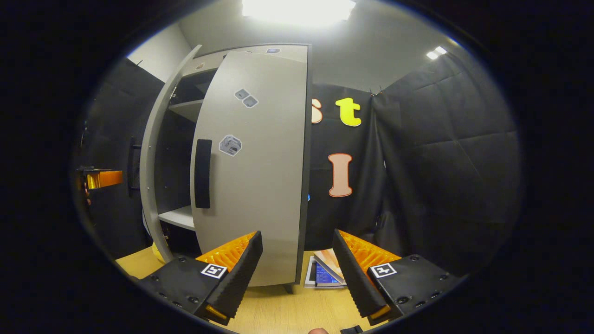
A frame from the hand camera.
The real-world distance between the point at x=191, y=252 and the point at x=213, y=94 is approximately 62.1 centimeters.
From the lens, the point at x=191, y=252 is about 38.3 centimeters away.
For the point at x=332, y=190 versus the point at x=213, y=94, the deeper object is the point at x=332, y=190.
